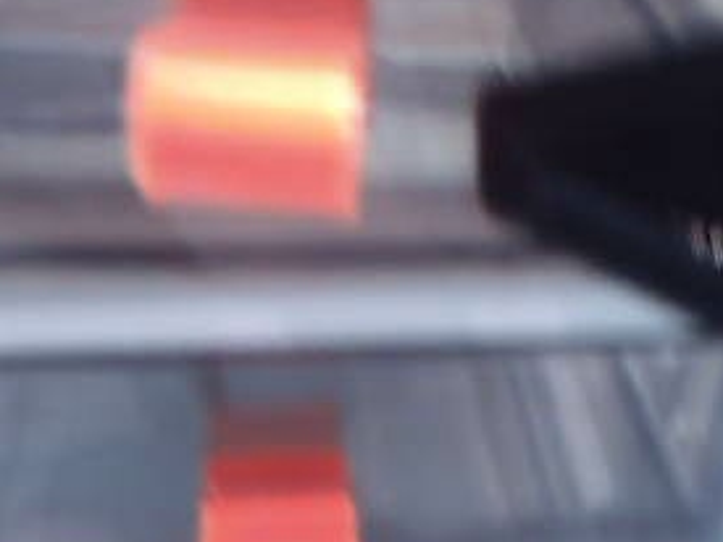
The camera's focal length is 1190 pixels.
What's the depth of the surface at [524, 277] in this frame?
0.122 m
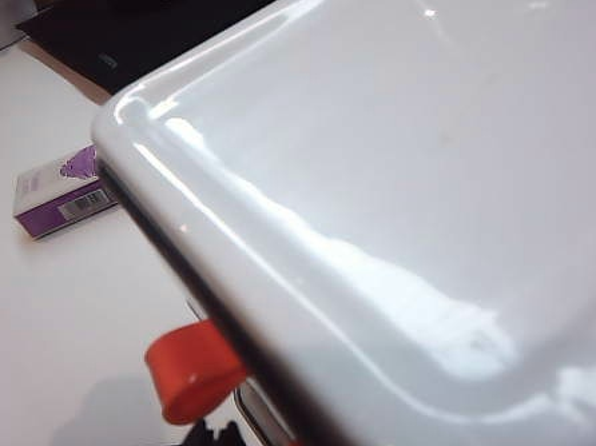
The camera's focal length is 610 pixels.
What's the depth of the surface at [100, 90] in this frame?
0.583 m
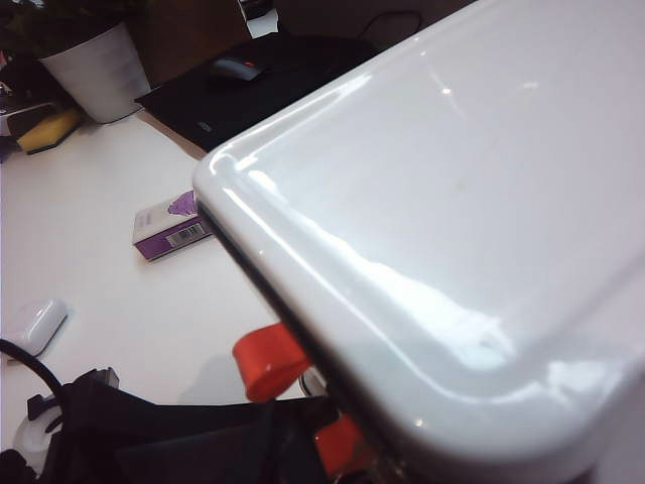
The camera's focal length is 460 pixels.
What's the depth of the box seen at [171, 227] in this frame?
0.400 m
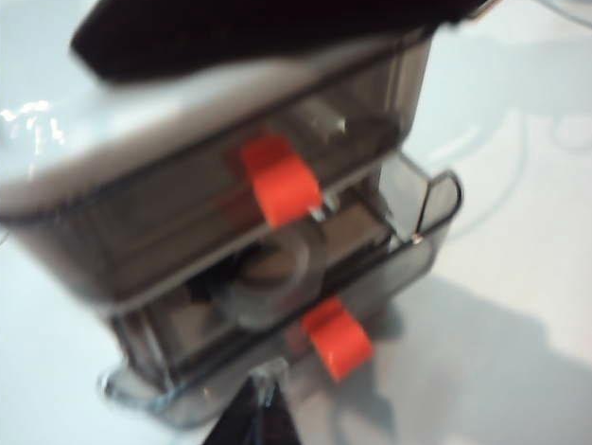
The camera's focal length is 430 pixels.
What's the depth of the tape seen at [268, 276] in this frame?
0.173 m
